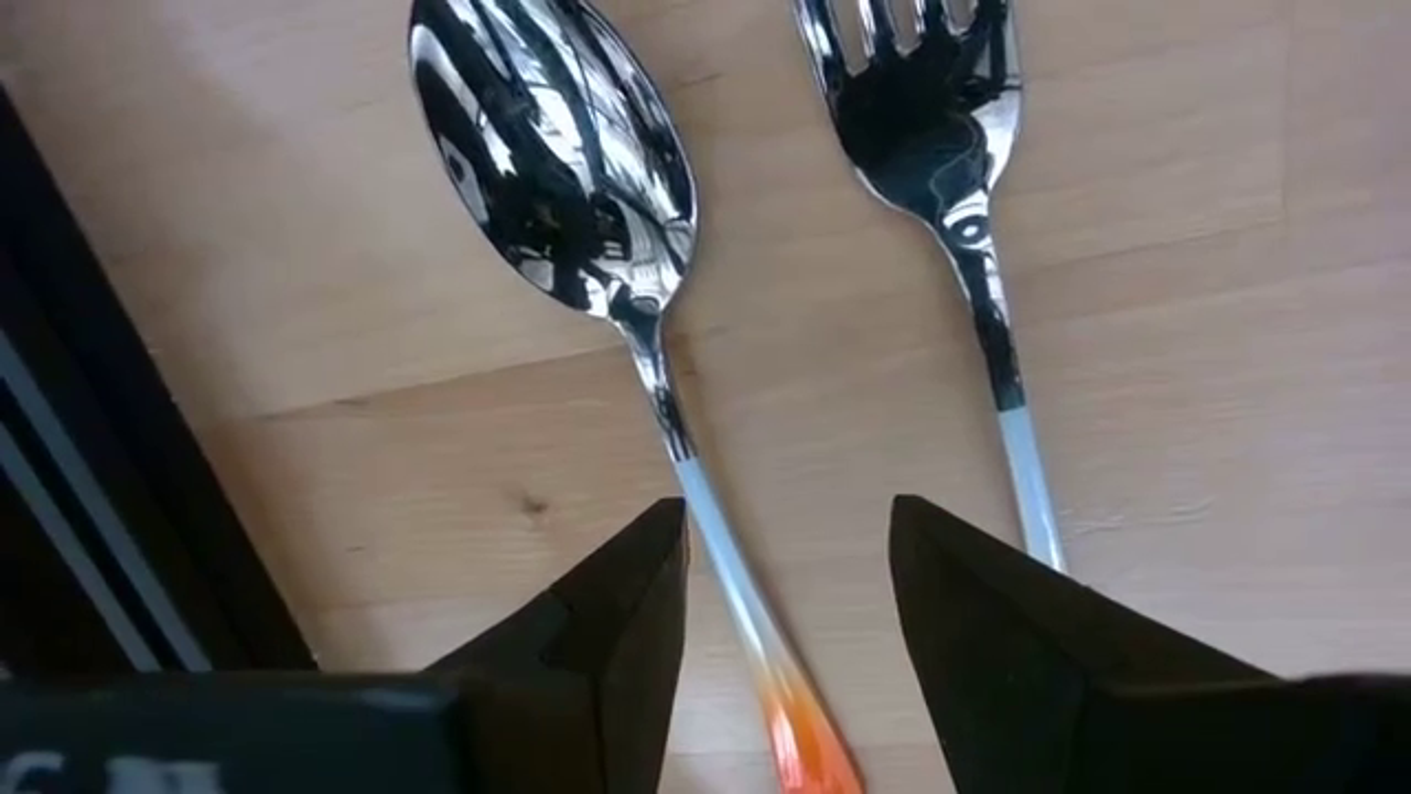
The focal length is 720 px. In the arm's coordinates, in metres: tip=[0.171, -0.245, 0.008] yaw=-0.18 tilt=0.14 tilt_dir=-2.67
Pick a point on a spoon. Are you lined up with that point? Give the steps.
Spoon: at (561, 153)
Where the gripper would land: (781, 451)
Error right in the image ≈ -0.036 m
Error up in the image ≈ 0.052 m
Image right, in the arm's axes = (cos(yaw), sin(yaw)) = (cos(-0.18), sin(-0.18)) = (0.984, -0.179)
Image up, in the arm's axes = (-sin(yaw), cos(yaw)) = (0.179, 0.984)
Move = error right × image right + error up × image up = -0.036 × (0.984, -0.179) + 0.052 × (0.179, 0.984) = (-0.026, 0.058) m
New position = tip + move = (0.171, -0.245) + (-0.026, 0.058) = (0.145, -0.187) m
Length of the move = √((-0.026)² + 0.058²) = 0.064 m
Lined up (within 0.02 m)? 0.064 ≥ 0.02, so no
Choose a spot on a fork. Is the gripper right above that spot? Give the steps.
Fork: at (922, 100)
Where the gripper would land: (781, 451)
Error right in the image ≈ 0.019 m
Error up in the image ≈ 0.060 m
Image right, in the arm's axes = (cos(yaw), sin(yaw)) = (cos(-0.18), sin(-0.18)) = (0.984, -0.179)
Image up, in the arm's axes = (-sin(yaw), cos(yaw)) = (0.179, 0.984)
Move = error right × image right + error up × image up = 0.019 × (0.984, -0.179) + 0.060 × (0.179, 0.984) = (0.029, 0.056) m
New position = tip + move = (0.171, -0.245) + (0.029, 0.056) = (0.200, -0.189) m
Length of the move = √(0.029² + 0.056²) = 0.063 m
Lined up (within 0.02 m)? 0.063 ≥ 0.02, so no
